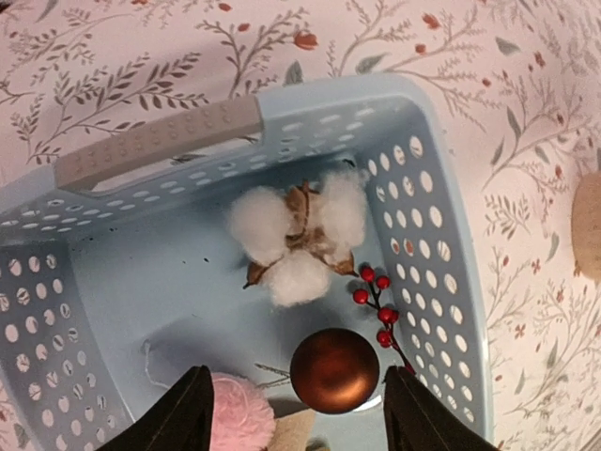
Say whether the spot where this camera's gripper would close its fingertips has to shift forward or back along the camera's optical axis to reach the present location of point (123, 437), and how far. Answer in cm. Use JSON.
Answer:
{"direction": "back", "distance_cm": 4.1}

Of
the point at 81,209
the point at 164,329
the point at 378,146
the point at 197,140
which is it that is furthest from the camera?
the point at 164,329

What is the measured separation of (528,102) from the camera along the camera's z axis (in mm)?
213

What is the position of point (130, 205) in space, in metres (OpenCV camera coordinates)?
(-0.088, -0.008, 0.152)

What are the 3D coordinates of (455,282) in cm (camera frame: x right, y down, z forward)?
(6.6, 2.5, 12.0)

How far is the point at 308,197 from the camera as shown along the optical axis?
0.15 m

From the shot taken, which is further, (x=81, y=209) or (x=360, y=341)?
(x=360, y=341)

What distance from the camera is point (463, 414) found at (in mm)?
131

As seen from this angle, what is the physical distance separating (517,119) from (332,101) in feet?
0.66

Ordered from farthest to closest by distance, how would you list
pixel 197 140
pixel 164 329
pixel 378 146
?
1. pixel 164 329
2. pixel 378 146
3. pixel 197 140

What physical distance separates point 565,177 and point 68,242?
15.54 inches

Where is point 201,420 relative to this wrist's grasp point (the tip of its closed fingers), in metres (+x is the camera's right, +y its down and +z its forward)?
(-0.030, 0.009, -0.012)

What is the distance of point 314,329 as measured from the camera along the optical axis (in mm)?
185

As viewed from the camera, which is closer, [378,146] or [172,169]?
[172,169]

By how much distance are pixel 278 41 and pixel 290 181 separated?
9.6 centimetres

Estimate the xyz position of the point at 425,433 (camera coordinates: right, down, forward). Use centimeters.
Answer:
(3.1, 5.1, 6.0)

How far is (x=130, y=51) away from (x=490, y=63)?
0.900 ft

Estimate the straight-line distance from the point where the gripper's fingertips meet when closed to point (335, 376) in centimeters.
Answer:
6.2

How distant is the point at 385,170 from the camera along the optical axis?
0.514 feet

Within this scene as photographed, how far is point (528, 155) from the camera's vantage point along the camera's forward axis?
0.692 ft

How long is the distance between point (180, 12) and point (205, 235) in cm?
15.6

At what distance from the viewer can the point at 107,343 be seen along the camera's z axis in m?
0.17

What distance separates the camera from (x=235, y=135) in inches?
4.27

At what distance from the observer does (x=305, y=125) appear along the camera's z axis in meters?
0.12

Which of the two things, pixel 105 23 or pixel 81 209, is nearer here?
pixel 81 209

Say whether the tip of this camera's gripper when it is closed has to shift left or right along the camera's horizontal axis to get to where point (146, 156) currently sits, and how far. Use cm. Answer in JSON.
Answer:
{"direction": "left", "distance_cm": 5.1}

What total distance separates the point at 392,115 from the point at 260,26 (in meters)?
0.12
